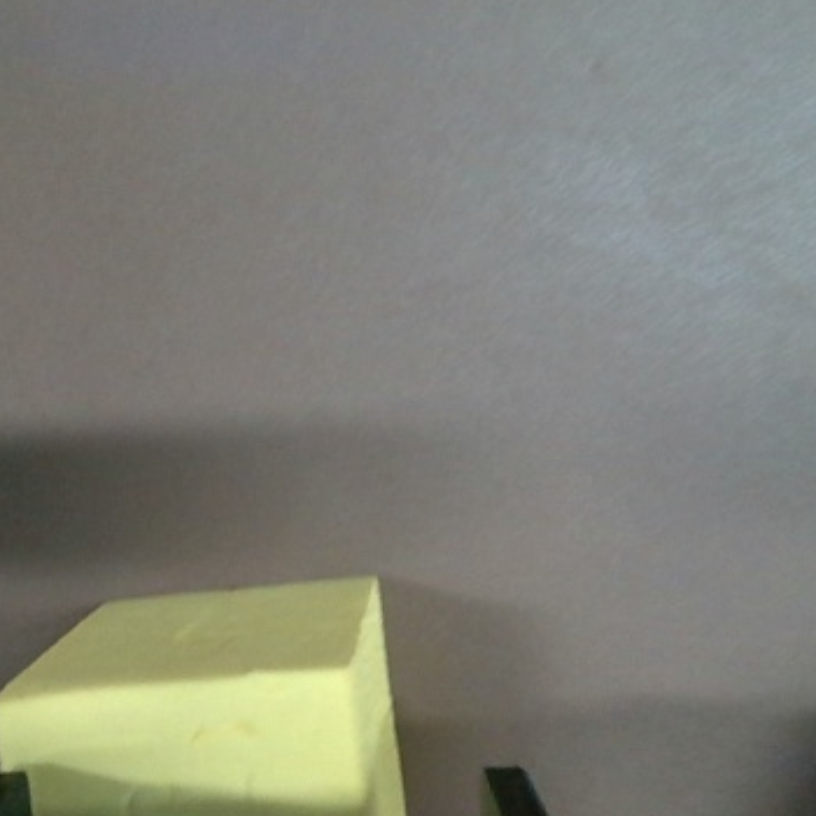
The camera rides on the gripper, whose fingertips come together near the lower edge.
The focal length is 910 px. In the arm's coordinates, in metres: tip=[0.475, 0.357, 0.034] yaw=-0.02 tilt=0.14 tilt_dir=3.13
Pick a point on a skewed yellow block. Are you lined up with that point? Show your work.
Skewed yellow block: pixel (201, 740)
Going straight down, the gripper lands at: (257, 791)
Gap right in the image ≈ -0.004 m
Gap up in the image ≈ 0.020 m
Image right, in the arm's axes = (cos(yaw), sin(yaw)) = (cos(-0.02), sin(-0.02)) = (1.000, -0.020)
Image up, in the arm's axes = (-sin(yaw), cos(yaw)) = (0.020, 1.000)
Move = gap right × image right + gap up × image up = -0.004 × (1.000, -0.020) + 0.020 × (0.020, 1.000) = (-0.004, 0.020) m
New position = tip + move = (0.475, 0.357) + (-0.004, 0.020) = (0.471, 0.377) m
Length of the move = √((-0.004)² + 0.020²) = 0.02040 m
Lined up (within 0.02 m)? 0.02040 ≥ 0.02, so no
